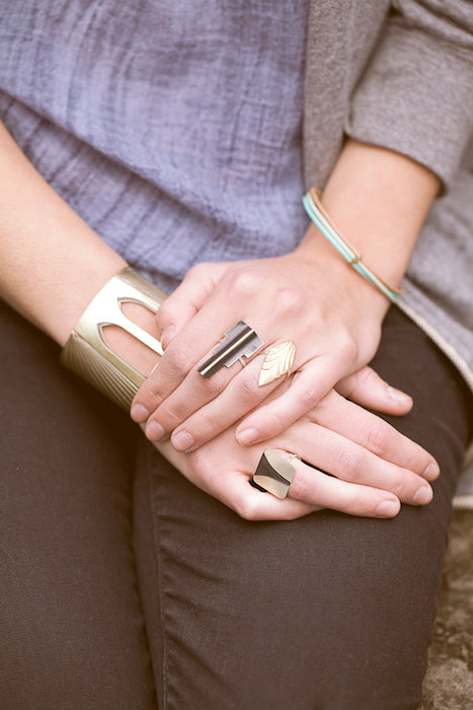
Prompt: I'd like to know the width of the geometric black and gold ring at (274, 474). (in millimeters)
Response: 21 millimeters

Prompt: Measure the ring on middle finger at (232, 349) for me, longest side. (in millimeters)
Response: 29 millimeters

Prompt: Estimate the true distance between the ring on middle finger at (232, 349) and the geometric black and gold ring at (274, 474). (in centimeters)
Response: 5.5 centimeters

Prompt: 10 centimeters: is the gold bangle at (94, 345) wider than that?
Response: nope

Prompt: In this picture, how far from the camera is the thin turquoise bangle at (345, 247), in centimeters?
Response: 36.5 centimeters

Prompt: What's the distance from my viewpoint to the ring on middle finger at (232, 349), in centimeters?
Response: 32.7 centimeters

